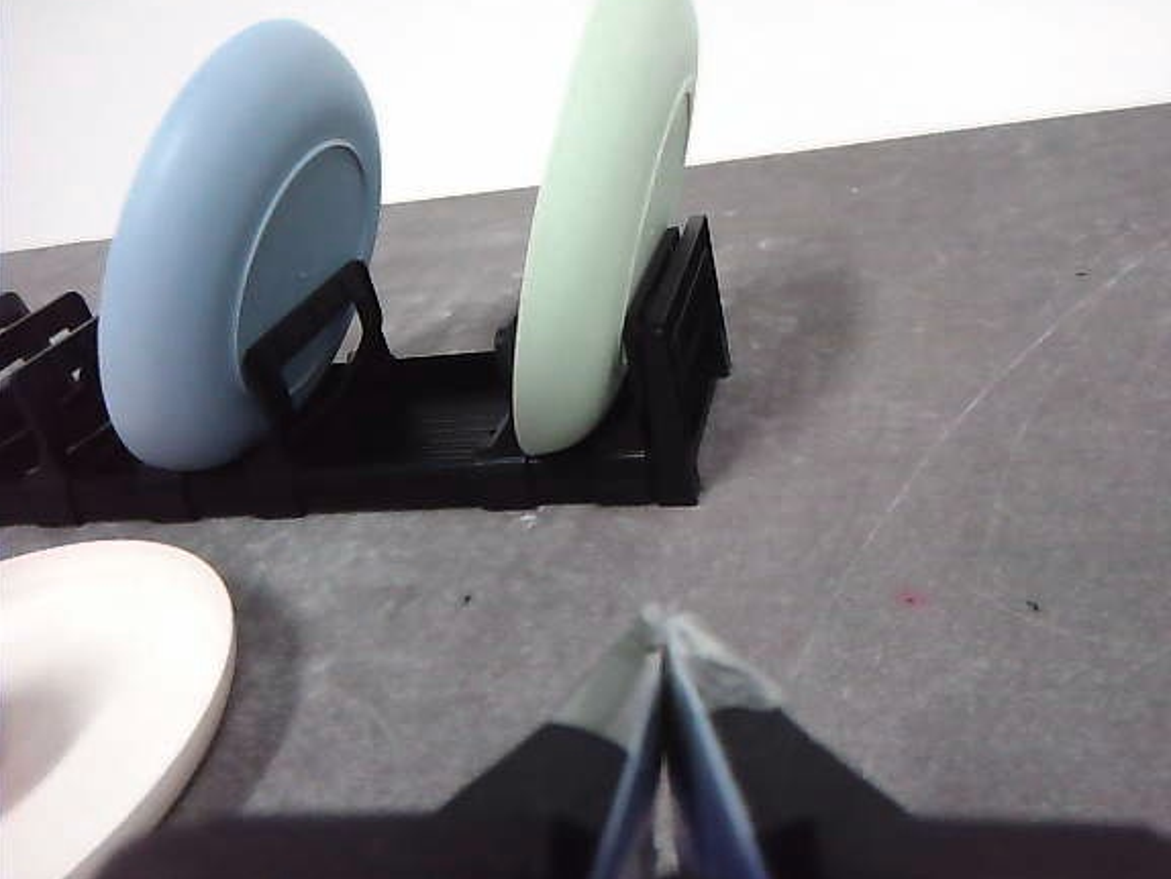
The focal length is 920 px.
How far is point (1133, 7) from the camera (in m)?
0.66
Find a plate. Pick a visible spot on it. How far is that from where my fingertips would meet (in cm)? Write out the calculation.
Where the fingertips would meet: pixel (666, 637), depth ≈ 13.4 cm
Plate: pixel (253, 196), depth ≈ 33.7 cm
Ahead = object depth − fingertip depth = 33.7 − 13.4 = 20.3 cm
Right of the fingertips ≈ -15.1 cm
Down from the fingertips ≈ -12.2 cm
Total distance = √(ahead² + right² + down²) = √(20.3² + (-15.1)² + (-12.2)²) = 28.1 cm
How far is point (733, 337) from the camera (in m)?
0.48
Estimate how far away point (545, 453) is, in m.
0.37
